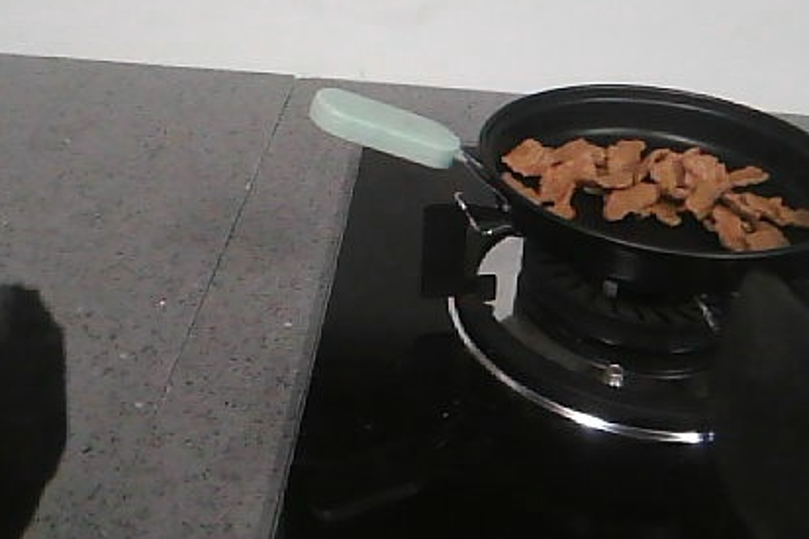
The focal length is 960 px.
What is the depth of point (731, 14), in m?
0.68
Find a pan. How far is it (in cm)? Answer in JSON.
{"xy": [645, 255], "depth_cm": 36.4}
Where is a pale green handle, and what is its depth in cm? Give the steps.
Position in the image: (353, 118)
Edge pixels: (313, 104), (460, 153)
Apparent size = sqrt((460 - 313)**2 + (153 - 104)**2) = 155 px
True size ~ 6.4 cm
Distance from the camera = focal length * true size / apparent size = 960 * 6.4 / 155 = 39.6 cm
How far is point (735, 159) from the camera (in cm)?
48.5
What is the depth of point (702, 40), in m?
0.69
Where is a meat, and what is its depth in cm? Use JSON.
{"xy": [663, 183], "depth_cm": 44.0}
